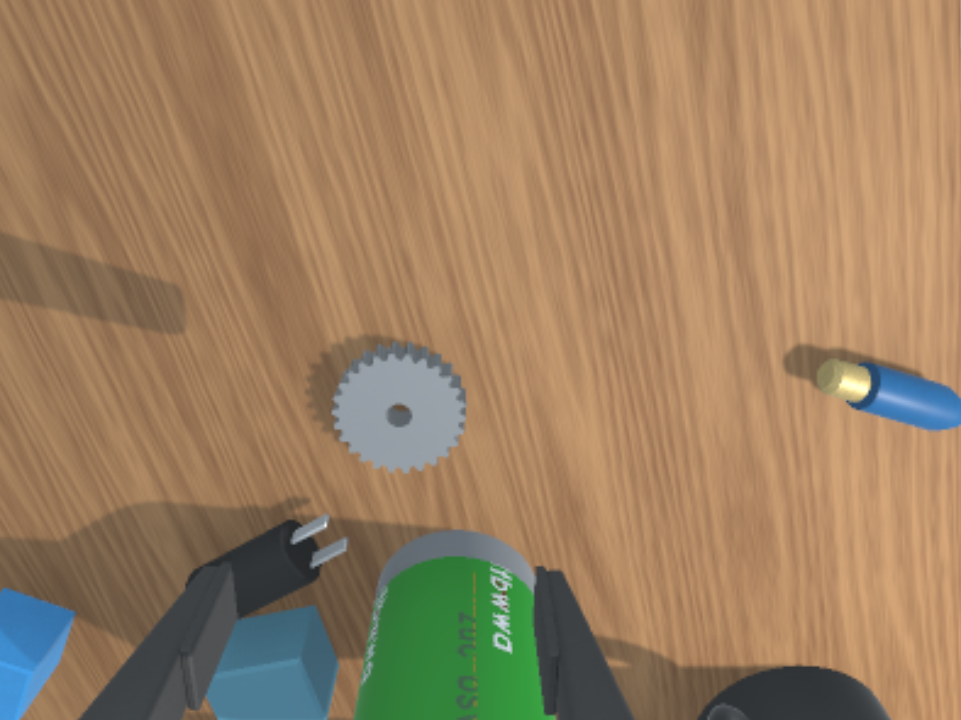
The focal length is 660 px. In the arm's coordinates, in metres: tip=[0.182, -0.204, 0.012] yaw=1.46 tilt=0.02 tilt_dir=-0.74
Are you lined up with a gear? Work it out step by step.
Gear: pixel (396, 428)
Going straight down, the gripper lands at: (416, 395)
Gap right in the picture ≈ -0.008 m
Gap up in the picture ≈ -0.013 m
Picture right, in the arm's axes = (cos(yaw), sin(yaw)) = (cos(1.46), sin(1.46)) = (0.111, 0.994)
Picture up, in the arm's axes = (-sin(yaw), cos(yaw)) = (-0.994, 0.111)
Move = gap right × picture right + gap up × picture up = -0.008 × (0.111, 0.994) + (-0.013) × (-0.994, 0.111) = (0.012, -0.009) m
Goal = tip + move = (0.182, -0.204) + (0.012, -0.009) = (0.194, -0.213) m
Distance to move = √(0.012² + (-0.009)²) = 0.015 m
Lined up (within 0.02 m)? 0.015 < 0.02, so yes
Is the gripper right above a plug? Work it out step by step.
Plug: pixel (276, 565)
Going straight down, the gripper lands at: (416, 395)
Gap right in the picture ≈ -0.052 m
Gap up in the picture ≈ -0.065 m
Picture right, in the arm's axes = (cos(yaw), sin(yaw)) = (cos(1.46), sin(1.46)) = (0.111, 0.994)
Picture up, in the arm's axes = (-sin(yaw), cos(yaw)) = (-0.994, 0.111)
Move = gap right × picture right + gap up × picture up = -0.052 × (0.111, 0.994) + (-0.065) × (-0.994, 0.111) = (0.059, -0.059) m
Goal = tip + move = (0.182, -0.204) + (0.059, -0.059) = (0.241, -0.263) m
Distance to move = √(0.059² + (-0.059)²) = 0.083 m
Lined up (within 0.02 m)? 0.083 ≥ 0.02, so no
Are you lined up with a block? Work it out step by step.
Block: pixel (274, 674)
Going straight down, the gripper lands at: (416, 395)
Gap right in the picture ≈ -0.054 m
Gap up in the picture ≈ -0.111 m
Picture right, in the arm's axes = (cos(yaw), sin(yaw)) = (cos(1.46), sin(1.46)) = (0.111, 0.994)
Picture up, in the arm's axes = (-sin(yaw), cos(yaw)) = (-0.994, 0.111)
Move = gap right × picture right + gap up × picture up = -0.054 × (0.111, 0.994) + (-0.111) × (-0.994, 0.111) = (0.104, -0.066) m
Goal = tip + move = (0.182, -0.204) + (0.104, -0.066) = (0.286, -0.270) m
Distance to move = √(0.104² + (-0.066)²) = 0.123 m
Lined up (within 0.02 m)? 0.123 ≥ 0.02, so no
